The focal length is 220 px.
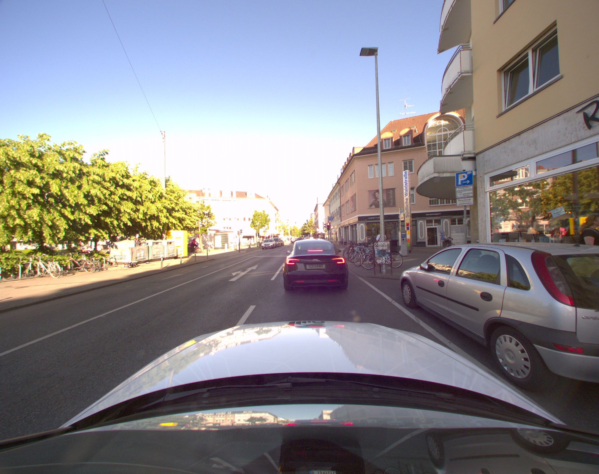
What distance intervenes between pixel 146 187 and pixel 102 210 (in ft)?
11.8

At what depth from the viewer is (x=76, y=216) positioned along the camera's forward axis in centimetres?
1164

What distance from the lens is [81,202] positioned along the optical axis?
37.9 ft

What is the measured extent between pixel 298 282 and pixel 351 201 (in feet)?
87.1

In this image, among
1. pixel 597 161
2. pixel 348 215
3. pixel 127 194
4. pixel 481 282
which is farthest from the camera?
pixel 348 215

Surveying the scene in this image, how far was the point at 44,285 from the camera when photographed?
337 inches

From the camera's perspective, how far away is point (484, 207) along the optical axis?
8251mm

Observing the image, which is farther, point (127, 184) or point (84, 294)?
point (127, 184)

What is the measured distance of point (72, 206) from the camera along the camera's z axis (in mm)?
12009

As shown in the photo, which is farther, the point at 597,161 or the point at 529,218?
the point at 529,218

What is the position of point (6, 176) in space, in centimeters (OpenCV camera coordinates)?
(-1271, -251, 957)

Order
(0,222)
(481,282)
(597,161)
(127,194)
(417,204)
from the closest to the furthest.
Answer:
(481,282) → (597,161) → (0,222) → (127,194) → (417,204)

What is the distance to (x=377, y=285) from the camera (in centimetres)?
676

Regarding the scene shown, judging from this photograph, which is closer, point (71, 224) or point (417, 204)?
point (71, 224)

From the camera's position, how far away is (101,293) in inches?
289

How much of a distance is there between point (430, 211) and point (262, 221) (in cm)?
2996

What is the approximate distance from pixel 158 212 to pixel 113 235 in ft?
11.1

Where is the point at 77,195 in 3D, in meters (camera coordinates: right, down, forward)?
(-11.73, -2.03, 11.60)

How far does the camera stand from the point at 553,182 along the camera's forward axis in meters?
10.9

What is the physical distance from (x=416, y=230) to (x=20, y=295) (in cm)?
2845

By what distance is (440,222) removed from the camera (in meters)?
24.6

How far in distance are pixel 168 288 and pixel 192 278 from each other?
1.94 meters

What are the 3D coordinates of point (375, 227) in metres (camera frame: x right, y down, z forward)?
(8.60, -1.02, 26.89)
